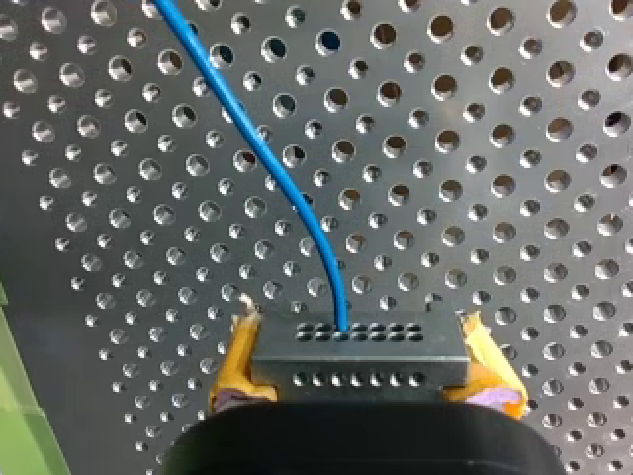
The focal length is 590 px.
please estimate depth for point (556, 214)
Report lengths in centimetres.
I'd estimate 23.1 cm.
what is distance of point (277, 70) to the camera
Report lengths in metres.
Around 0.223 m.
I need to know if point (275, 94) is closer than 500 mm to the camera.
Yes.
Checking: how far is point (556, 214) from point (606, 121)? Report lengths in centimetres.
~3.9 cm
